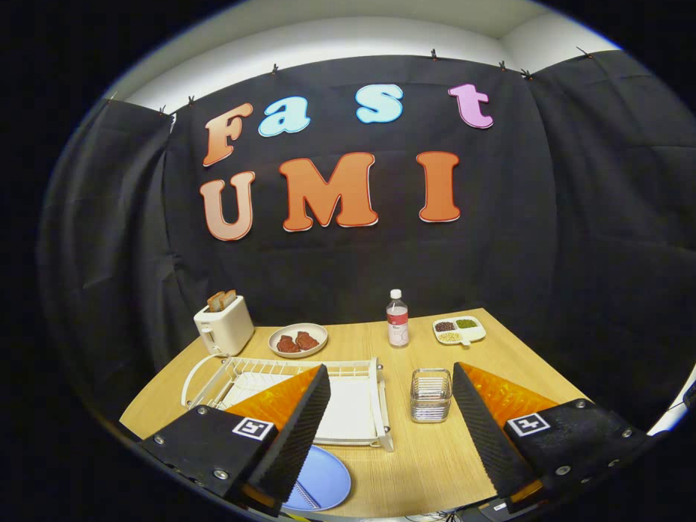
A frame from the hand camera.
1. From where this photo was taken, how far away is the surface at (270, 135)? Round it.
32 in
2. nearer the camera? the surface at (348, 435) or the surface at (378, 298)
The surface at (348, 435)
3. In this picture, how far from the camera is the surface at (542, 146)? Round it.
26 in
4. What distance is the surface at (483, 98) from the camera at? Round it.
26 in
